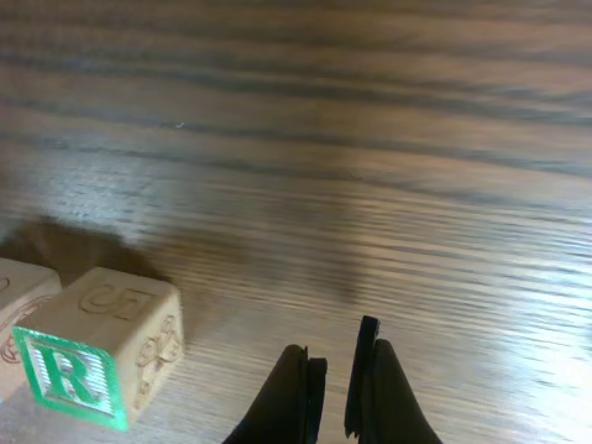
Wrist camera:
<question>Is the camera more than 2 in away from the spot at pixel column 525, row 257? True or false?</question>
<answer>true</answer>
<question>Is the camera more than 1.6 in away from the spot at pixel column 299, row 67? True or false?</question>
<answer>true</answer>
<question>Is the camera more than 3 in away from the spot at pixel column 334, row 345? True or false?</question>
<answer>true</answer>
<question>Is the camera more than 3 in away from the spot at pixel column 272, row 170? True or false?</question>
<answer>true</answer>
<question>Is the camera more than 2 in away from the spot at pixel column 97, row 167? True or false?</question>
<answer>true</answer>
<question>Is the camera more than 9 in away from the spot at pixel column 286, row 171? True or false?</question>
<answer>false</answer>
